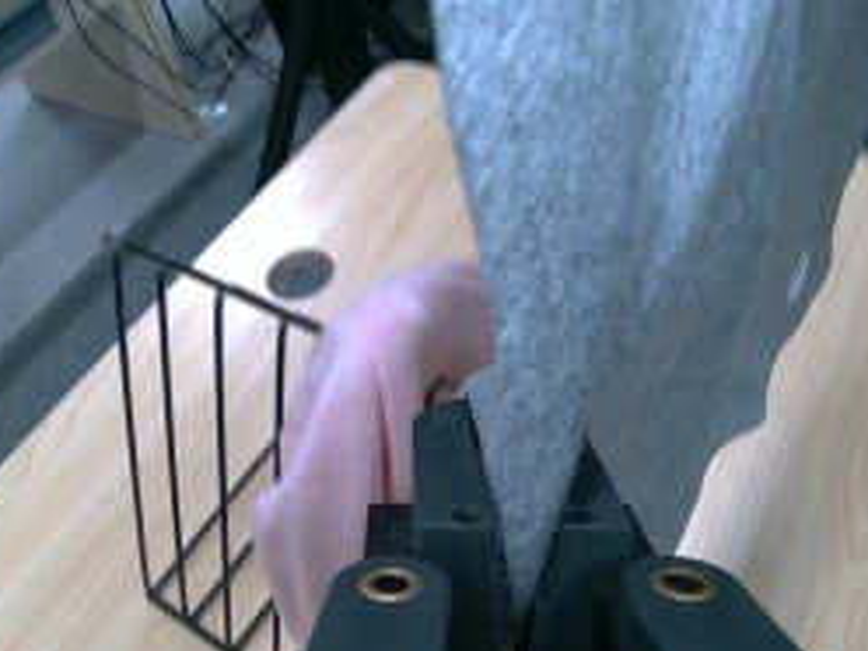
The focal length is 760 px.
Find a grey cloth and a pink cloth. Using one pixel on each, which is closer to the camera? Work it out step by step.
Grey cloth: at (659, 211), depth ≈ 9.1 cm
Pink cloth: at (407, 341), depth ≈ 22.9 cm
Comparison: 9.1 < 22.9
Closer: grey cloth
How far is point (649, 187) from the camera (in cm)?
8.8
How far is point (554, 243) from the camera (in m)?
0.077
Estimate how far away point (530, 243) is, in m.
0.077
